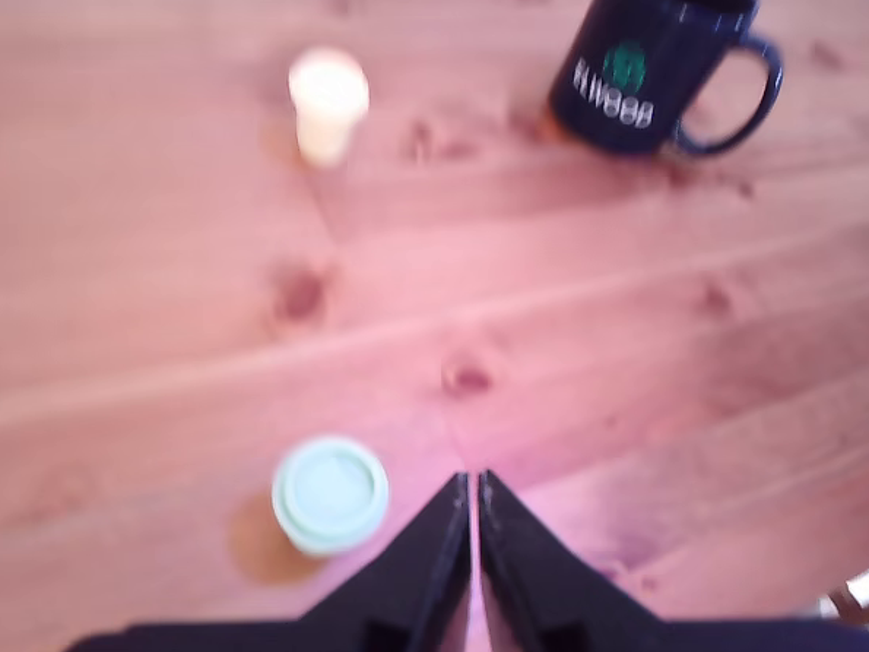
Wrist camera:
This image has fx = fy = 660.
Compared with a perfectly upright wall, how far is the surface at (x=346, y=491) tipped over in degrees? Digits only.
89
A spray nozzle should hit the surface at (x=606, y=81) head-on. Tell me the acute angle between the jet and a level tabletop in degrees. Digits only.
3
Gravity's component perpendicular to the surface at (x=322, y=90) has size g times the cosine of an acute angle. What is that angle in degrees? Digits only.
6
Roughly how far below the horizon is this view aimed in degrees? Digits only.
55
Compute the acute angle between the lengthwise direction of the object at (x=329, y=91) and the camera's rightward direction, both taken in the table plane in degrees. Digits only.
81
